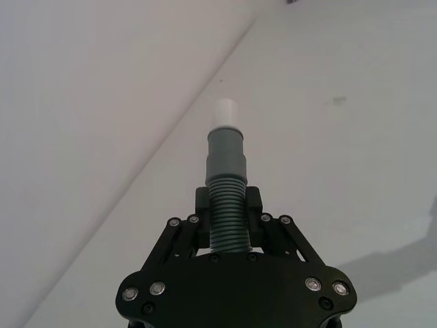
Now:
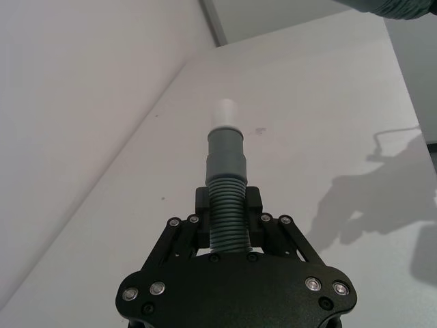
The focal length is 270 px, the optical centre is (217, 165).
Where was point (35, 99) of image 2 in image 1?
[83, 47]
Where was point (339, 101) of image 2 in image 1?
out of view
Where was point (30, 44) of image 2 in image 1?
out of view
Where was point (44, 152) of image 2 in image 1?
[92, 106]
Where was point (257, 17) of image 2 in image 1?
out of view
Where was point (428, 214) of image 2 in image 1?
out of view
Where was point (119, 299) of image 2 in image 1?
on the gripper
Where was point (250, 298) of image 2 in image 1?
on the gripper
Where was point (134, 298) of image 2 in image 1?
on the gripper
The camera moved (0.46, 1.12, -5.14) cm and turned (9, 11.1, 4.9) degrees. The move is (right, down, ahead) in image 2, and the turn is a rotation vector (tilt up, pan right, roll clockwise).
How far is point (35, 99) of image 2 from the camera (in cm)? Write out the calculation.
Same point in image 1: (83, 47)
Lens distortion: small
Without the rotation = (83, 47) rotated by (-9, -11.1, -4.9) degrees = (11, 98)
Shift in x = 11 - 35 = -24 px
Pixels from centre = 11 - 217 = -206 px
Depth = (focal length * move right - pixels from centre * move ahead) / shift = (270 * 0.46 - (-206) * (-5.14)) / (-24) = (124.2 - 1058.84) / (-24) = -934.64 / (-24) = 38.9 cm
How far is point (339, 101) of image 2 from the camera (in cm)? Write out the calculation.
Same point in image 1: out of view, so can't triangulate
Estimated depth ~ 41.7 cm
